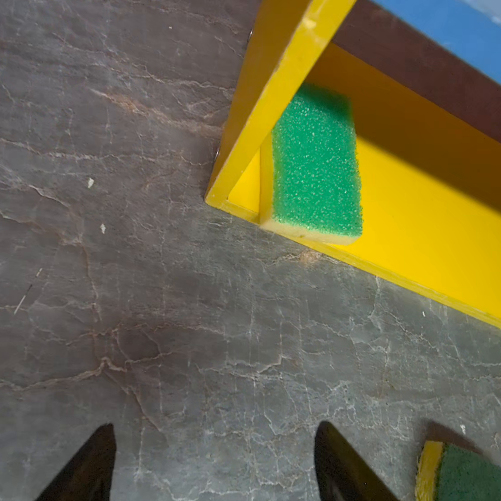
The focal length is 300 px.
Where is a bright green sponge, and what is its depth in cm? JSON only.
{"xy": [309, 165], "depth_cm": 20.6}
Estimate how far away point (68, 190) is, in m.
0.182
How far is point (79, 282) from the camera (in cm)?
16.9
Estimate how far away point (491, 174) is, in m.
0.301
